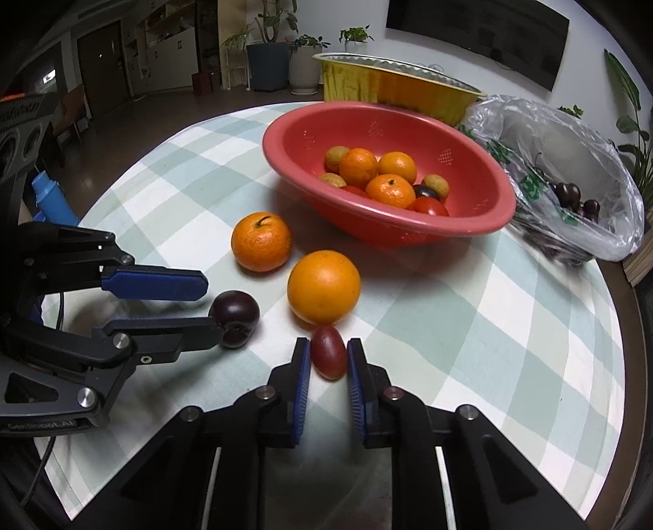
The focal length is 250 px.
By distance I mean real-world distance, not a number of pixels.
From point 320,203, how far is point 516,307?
0.544ft

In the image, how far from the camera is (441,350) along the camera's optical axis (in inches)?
5.24

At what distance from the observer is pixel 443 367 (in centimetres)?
12.8

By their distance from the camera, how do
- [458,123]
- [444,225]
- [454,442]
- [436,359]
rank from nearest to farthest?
[454,442] → [444,225] → [436,359] → [458,123]

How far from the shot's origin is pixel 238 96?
5.953ft

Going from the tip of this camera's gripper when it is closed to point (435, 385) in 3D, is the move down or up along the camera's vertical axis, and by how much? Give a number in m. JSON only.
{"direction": "down", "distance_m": 0.021}

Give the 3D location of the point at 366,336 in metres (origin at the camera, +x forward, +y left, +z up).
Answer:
(0.137, -0.022, -0.030)

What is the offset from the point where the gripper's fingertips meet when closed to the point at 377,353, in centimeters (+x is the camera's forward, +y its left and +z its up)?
(0.2, -2.6, -0.2)

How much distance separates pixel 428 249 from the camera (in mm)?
176

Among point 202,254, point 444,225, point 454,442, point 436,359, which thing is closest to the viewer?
point 454,442

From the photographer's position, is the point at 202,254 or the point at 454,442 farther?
the point at 202,254

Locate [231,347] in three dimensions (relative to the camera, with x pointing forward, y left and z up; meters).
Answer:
(0.123, 0.051, -0.034)

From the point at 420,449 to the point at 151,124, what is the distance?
2.733m

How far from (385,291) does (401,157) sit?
0.123 metres

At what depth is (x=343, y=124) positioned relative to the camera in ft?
0.698

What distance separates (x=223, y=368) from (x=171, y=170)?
23.6cm

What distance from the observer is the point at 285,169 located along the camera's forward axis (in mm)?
125

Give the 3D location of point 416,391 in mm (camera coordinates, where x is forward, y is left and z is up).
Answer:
(120, -48, -58)

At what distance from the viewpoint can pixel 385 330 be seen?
13.9cm

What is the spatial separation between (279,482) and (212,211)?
19.6 centimetres

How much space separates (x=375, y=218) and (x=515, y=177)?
7.35 inches

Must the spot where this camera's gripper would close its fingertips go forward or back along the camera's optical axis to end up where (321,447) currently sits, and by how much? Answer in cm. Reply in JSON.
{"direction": "back", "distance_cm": 2.7}

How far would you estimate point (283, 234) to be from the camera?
0.470ft

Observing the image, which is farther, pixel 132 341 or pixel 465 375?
pixel 465 375

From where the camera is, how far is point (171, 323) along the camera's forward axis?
0.294 feet

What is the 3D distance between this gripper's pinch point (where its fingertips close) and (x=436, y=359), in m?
0.063

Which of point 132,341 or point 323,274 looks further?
point 323,274
